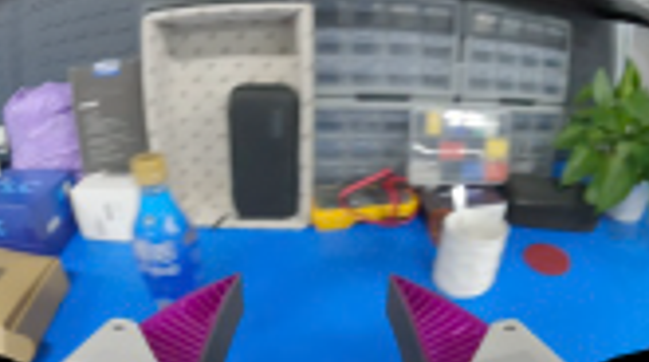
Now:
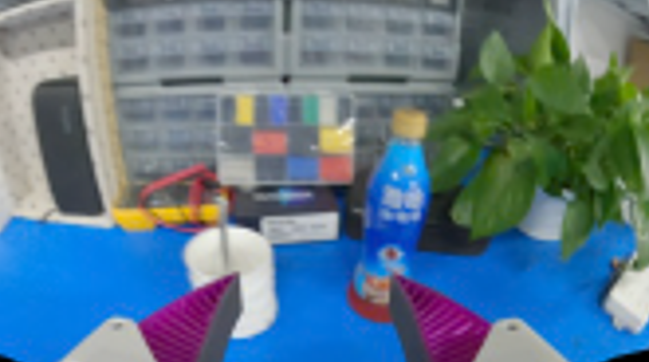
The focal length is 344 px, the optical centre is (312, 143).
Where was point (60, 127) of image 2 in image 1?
[268, 131]
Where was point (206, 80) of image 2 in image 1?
[395, 97]
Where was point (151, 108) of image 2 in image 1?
[343, 119]
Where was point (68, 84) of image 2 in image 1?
[279, 89]
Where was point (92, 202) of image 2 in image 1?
[286, 205]
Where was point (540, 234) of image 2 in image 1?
[624, 216]
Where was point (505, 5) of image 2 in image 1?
[583, 41]
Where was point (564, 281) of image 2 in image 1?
[643, 247]
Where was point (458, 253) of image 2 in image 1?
[580, 231]
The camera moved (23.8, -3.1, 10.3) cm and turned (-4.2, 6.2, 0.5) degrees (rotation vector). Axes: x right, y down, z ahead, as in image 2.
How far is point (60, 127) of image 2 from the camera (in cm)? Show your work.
In image 1: (268, 131)
Lens distortion: too large to triangulate
Depth by eye ≈ 39.1 cm
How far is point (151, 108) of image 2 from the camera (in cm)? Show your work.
In image 1: (343, 119)
Lens distortion: too large to triangulate
Depth by eye ≈ 49.6 cm
